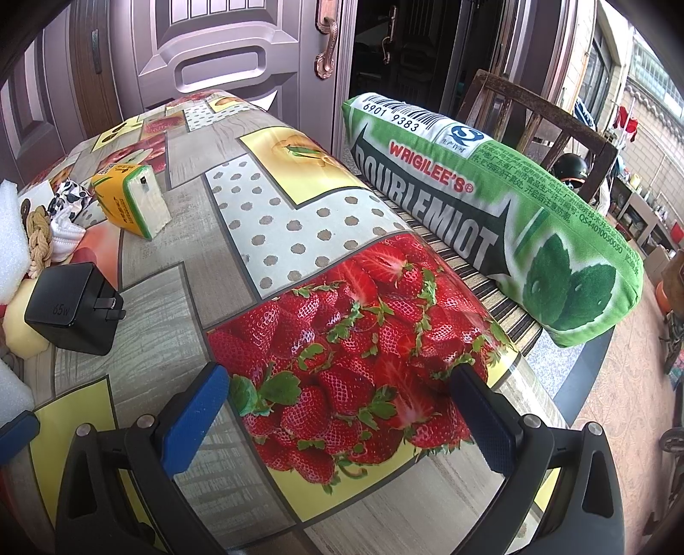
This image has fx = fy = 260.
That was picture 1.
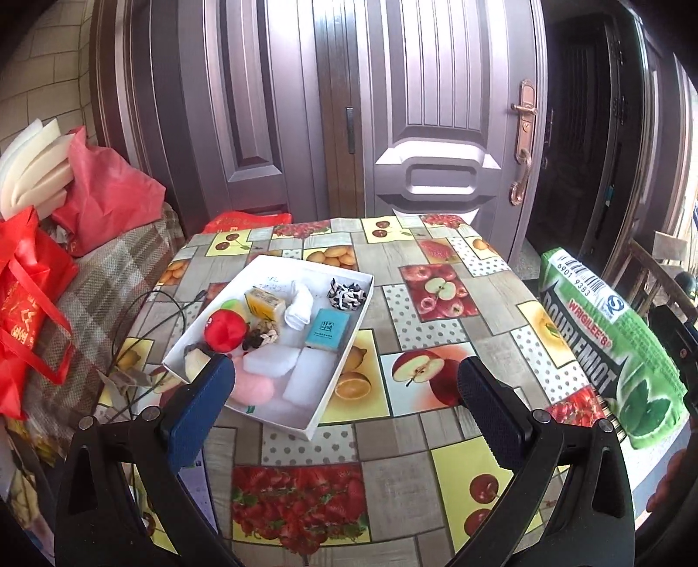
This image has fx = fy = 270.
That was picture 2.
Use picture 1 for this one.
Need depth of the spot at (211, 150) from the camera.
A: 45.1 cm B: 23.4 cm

B

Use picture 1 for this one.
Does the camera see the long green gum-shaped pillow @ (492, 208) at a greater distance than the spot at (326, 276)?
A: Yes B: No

A

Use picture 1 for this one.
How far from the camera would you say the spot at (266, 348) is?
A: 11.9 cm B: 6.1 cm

A

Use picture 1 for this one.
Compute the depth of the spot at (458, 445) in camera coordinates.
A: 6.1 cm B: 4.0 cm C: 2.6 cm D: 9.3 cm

D

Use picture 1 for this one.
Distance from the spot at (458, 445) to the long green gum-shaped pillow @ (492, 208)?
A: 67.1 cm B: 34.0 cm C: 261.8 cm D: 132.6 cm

B

